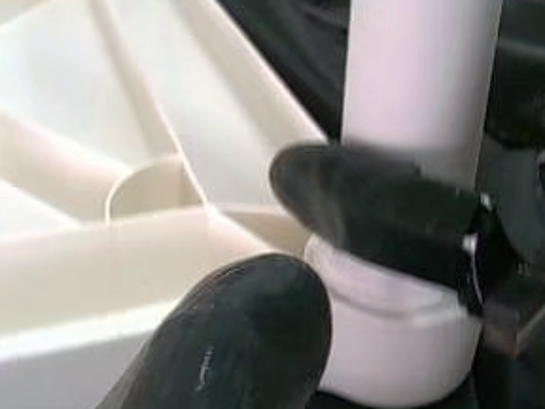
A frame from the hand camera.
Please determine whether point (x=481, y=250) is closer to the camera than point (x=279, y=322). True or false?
false
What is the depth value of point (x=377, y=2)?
That's 17.8 centimeters.
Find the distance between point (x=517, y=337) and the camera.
14.4 centimeters from the camera.
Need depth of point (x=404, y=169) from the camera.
Point (x=404, y=169) sits about 16.4 centimeters away.
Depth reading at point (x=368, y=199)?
Estimated at 16.4 centimeters.
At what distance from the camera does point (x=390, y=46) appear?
Approximately 17.9 centimeters.
